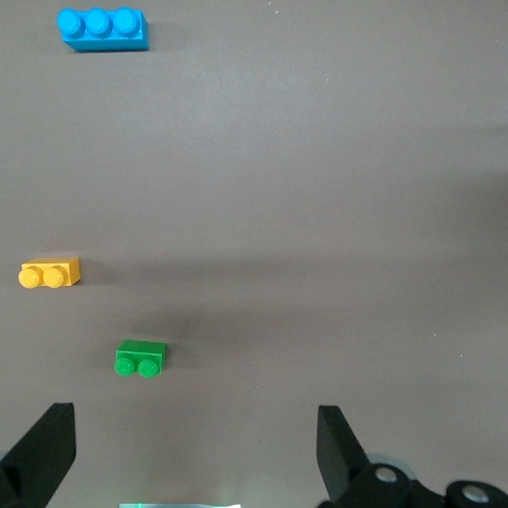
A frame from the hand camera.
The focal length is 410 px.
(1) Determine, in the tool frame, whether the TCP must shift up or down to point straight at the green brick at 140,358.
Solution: down
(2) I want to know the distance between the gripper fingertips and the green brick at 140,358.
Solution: 41.1 cm
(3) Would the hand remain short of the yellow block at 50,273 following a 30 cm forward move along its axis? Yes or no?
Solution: yes
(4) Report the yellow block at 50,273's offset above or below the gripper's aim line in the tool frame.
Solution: 1.2 cm up
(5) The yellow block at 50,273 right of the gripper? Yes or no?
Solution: no
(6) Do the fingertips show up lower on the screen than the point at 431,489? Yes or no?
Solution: no
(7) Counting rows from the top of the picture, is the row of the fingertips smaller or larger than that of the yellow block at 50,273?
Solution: larger
